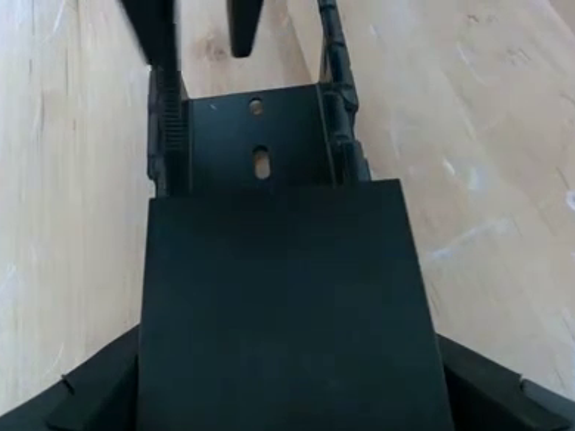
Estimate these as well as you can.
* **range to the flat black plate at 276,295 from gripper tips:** 2.9 centimetres
